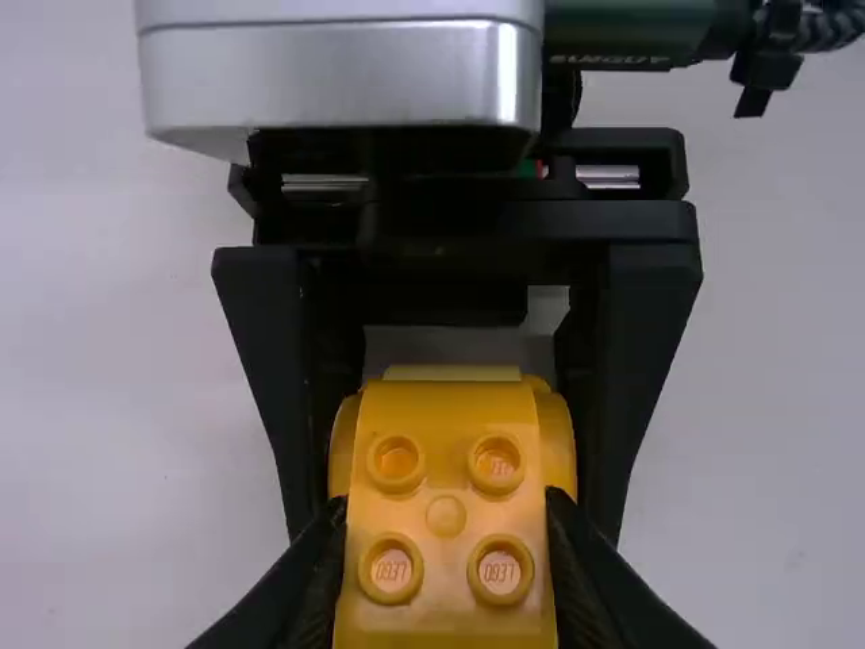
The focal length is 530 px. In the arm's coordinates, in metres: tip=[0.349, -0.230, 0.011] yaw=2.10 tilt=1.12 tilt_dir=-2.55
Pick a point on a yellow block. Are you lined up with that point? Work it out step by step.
Yellow block: pixel (446, 460)
Going straight down, the gripper lands at: (446, 521)
Error right in the image ≈ 0.001 m
Error up in the image ≈ 0.008 m
Image right, in the arm's axes = (cos(yaw), sin(yaw)) = (cos(2.10), sin(2.10)) = (-0.505, 0.863)
Image up, in the arm's axes = (-sin(yaw), cos(yaw)) = (-0.863, -0.505)
Move = error right * image right + error up * image up = 0.001 * (-0.505, 0.863) + 0.008 * (-0.863, -0.505) = (-0.007, -0.003) m
New position = tip + move = (0.349, -0.230) + (-0.007, -0.003) = (0.342, -0.233) m
Length of the move = sqrt((-0.007)^2 + (-0.003)^2) = 0.008 m
Lined up (within 0.02 m)? 0.008 < 0.02, so yes
